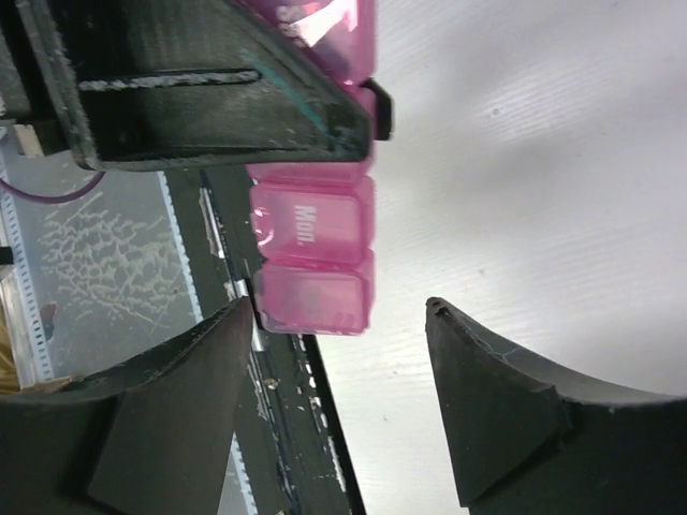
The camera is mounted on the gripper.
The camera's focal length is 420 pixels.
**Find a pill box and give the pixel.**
column 311, row 258

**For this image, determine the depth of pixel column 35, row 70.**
approx. 113 millimeters

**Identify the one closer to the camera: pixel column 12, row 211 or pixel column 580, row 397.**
pixel column 580, row 397

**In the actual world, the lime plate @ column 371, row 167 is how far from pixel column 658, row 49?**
I don't see a lime plate.

